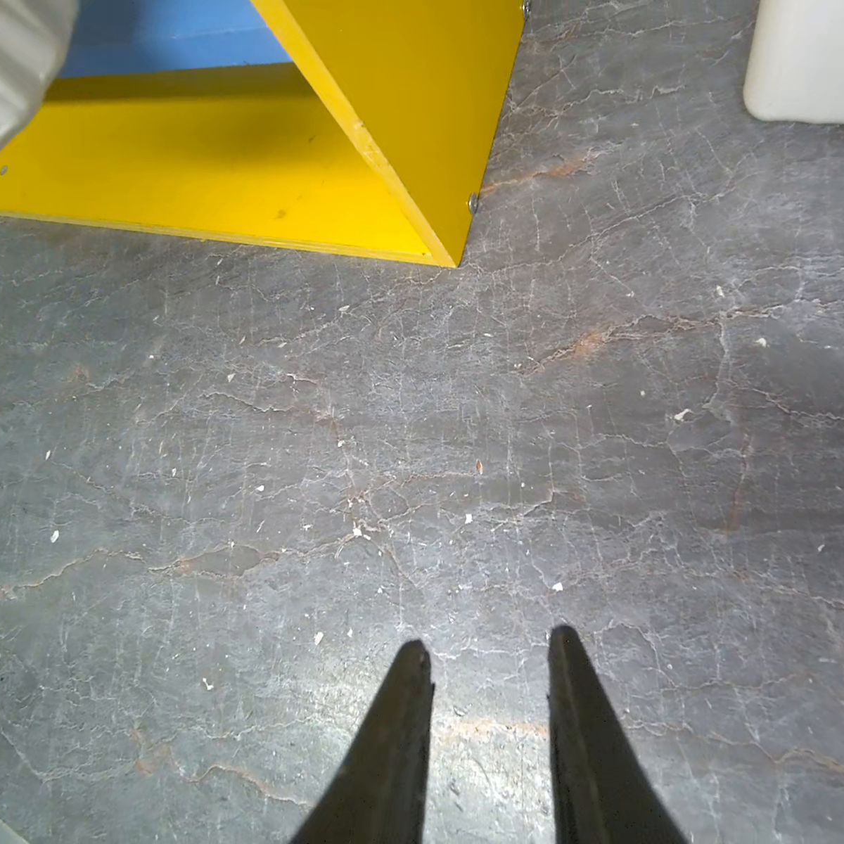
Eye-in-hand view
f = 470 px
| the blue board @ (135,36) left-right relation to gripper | left |
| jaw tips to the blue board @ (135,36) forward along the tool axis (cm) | 15.8 |
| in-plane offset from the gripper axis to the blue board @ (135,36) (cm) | left 13.4, then up 12.6 |
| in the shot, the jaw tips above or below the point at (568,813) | above |
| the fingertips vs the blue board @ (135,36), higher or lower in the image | lower |
